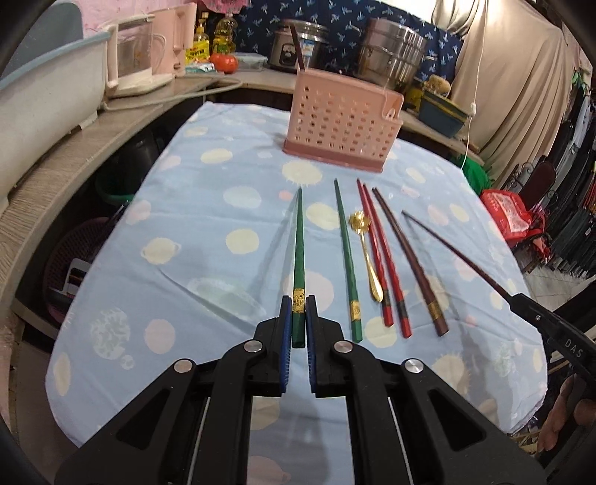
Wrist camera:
What's the camera depth reading for the surface at 272,160?
1) 34.3 cm 2) 50.7 cm
Answer: 1
How far away does the surface at 327,241 sit from the point where this was shot?
1) 6.6 cm 2) 13.0 cm 3) 25.5 cm
Answer: 3
Length of the straight line joining the surface at 327,241 and the surface at 298,322?
1) 15.1 cm 2) 51.8 cm 3) 28.0 cm 4) 8.2 cm
Answer: 1
Checking: how far is the surface at 281,290 from my camera right now?
1) 20.5 cm 2) 29.7 cm
Answer: 1
Taking 10 cm as the threshold, is the surface at 460,282 beyond it from the camera?
1) Yes 2) No
Answer: 1
what is distance between the surface at 460,282 and the surface at 281,290
1) 84.2 cm 2) 45.0 cm 3) 24.0 cm 4) 12.8 cm
Answer: 3
Which is closer to the camera if you compare the surface at 298,322 and the surface at 244,293?
1) the surface at 244,293 2) the surface at 298,322
Answer: 2
